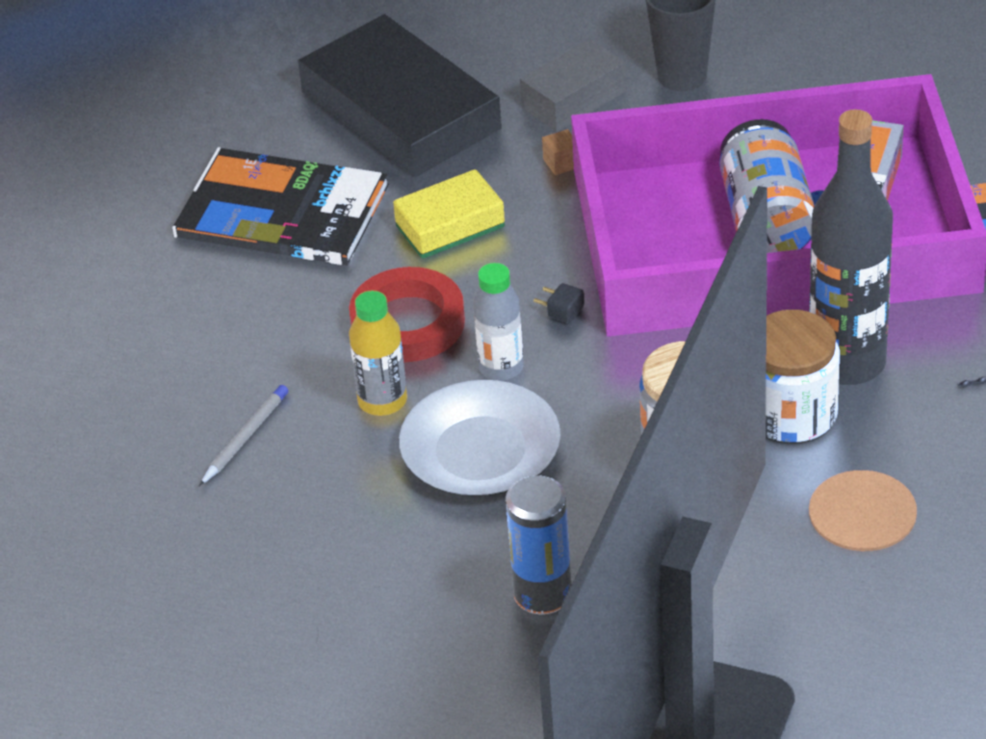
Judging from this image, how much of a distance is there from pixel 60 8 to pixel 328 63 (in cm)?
37.5

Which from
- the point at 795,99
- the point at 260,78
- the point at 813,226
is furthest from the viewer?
the point at 260,78

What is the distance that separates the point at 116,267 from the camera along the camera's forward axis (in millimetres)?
3043

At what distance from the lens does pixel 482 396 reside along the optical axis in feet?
9.36

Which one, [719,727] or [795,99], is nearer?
[719,727]

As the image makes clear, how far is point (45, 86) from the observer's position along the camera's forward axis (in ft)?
10.73

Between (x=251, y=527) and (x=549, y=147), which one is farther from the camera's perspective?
(x=549, y=147)

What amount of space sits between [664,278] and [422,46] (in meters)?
0.49

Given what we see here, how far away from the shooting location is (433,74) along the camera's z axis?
3169 millimetres

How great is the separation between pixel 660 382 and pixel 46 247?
74.0 centimetres

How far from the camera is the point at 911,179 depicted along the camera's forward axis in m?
3.06

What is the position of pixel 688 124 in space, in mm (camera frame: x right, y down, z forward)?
(205, -256, 3068)

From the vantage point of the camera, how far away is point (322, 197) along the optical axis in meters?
3.08

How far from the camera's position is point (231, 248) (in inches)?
120.20

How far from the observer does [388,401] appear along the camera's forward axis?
2851 millimetres

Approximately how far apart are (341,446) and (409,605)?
219mm

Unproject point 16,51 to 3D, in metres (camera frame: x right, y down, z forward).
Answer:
(-0.538, -0.360, 3.318)

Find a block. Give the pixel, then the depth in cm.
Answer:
[558,151], 308.8 cm
